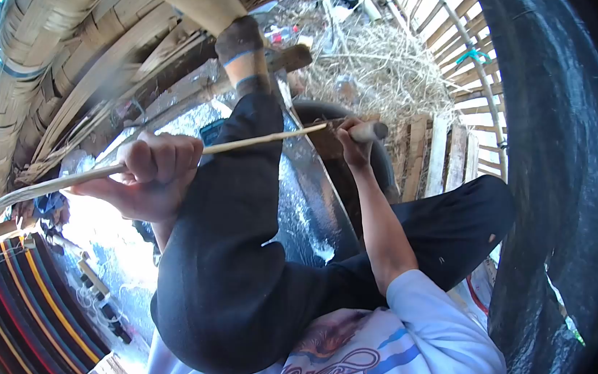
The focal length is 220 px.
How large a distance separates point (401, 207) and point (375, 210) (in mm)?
174

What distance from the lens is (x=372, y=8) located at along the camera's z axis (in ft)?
2.755

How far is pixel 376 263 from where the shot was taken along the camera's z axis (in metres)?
0.365

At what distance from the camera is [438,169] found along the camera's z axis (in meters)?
0.727

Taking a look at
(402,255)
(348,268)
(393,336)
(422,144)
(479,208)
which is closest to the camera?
(393,336)

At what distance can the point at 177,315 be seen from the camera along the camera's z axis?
0.372 ft

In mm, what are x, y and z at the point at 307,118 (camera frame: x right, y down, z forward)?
(28, -217, 680)

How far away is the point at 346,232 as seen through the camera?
535mm

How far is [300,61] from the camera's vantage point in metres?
0.472

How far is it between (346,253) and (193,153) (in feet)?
1.525

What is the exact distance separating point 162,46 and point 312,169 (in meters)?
0.440

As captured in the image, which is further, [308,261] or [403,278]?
[308,261]

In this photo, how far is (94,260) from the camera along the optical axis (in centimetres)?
63.8

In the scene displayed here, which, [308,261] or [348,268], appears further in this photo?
[308,261]

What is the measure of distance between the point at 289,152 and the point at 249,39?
261 millimetres

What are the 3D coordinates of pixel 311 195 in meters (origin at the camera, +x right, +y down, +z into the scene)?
(0.028, 0.019, 0.510)

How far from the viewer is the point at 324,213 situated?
20.40 inches

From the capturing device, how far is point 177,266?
0.135 m

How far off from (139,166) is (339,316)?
0.336 m

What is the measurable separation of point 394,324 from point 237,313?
23.2 centimetres

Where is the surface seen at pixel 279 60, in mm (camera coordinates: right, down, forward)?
(-43, -295, 458)

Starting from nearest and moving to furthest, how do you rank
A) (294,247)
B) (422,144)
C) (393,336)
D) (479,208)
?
(393,336) < (479,208) < (294,247) < (422,144)

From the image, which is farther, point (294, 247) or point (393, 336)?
point (294, 247)
